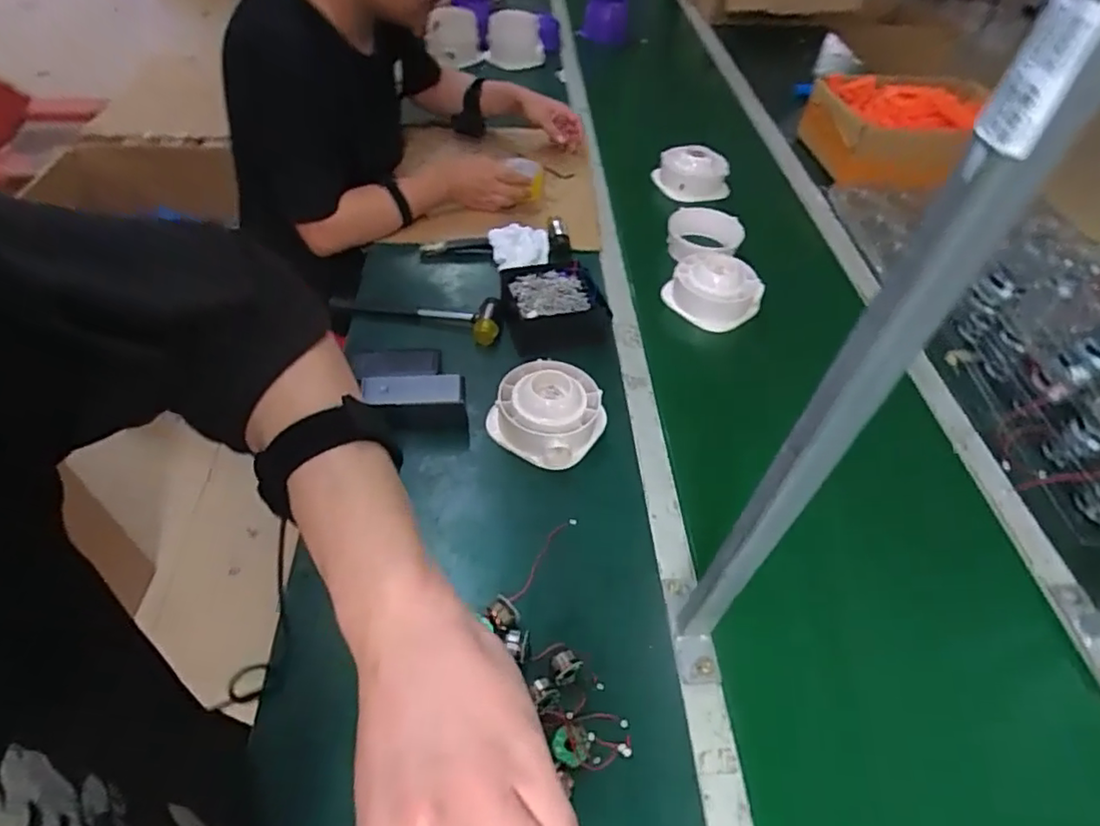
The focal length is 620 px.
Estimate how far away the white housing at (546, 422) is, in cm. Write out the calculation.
Edges: (499, 384), (601, 435)
Physical size ≈ 14.9 cm
Size in the image = √((601 − 499)² + (435 − 384)²) = 114 px
Distance = focal length × physical size ÷ size in the image = 620 × 14.9 ÷ 114 = 81.0 cm
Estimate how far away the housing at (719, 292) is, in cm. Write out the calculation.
Edges: (660, 292), (764, 292)
Physical size ≈ 16.7 cm
Size in the image = 764 − 660 = 104 px
Distance = focal length × physical size ÷ size in the image = 620 × 16.7 ÷ 104 = 99.6 cm
